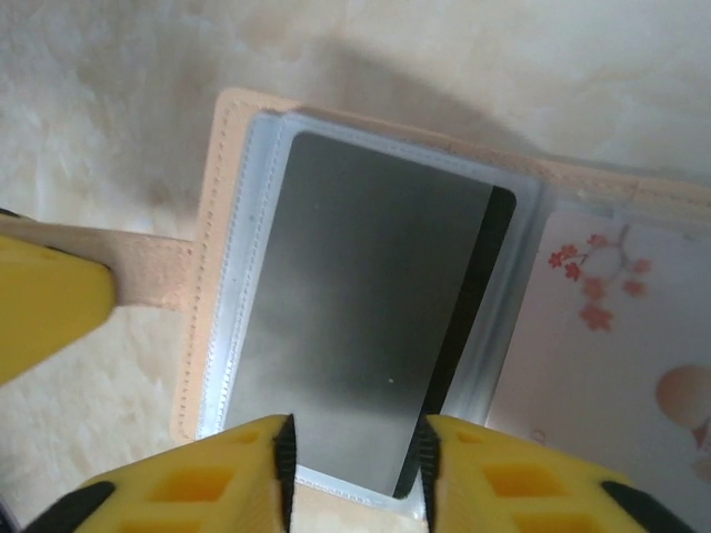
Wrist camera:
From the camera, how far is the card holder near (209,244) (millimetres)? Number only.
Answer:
115
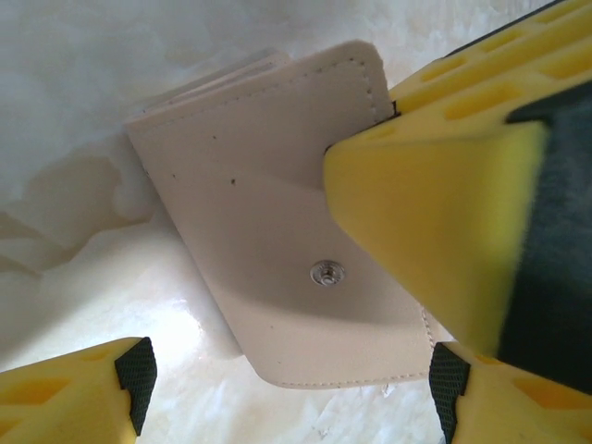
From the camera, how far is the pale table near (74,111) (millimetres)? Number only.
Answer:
104
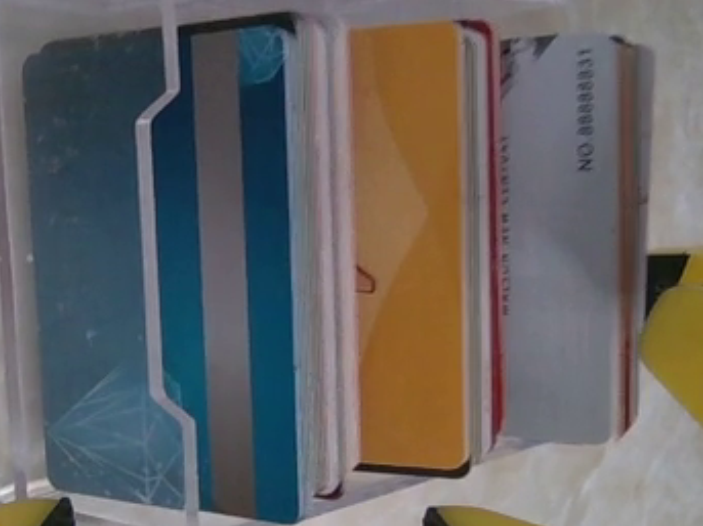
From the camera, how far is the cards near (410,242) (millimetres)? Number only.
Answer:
154
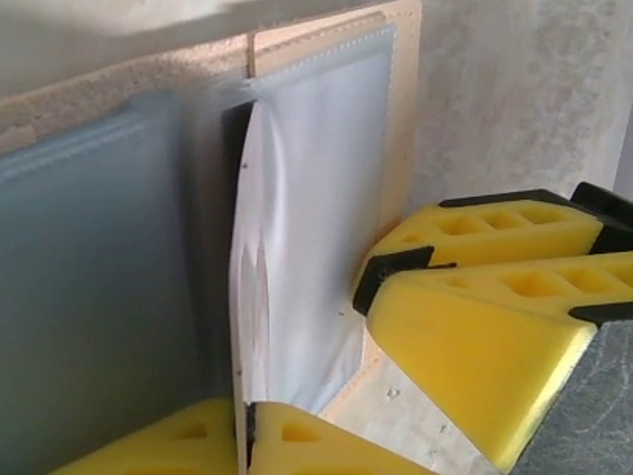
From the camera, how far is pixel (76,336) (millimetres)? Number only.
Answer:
82
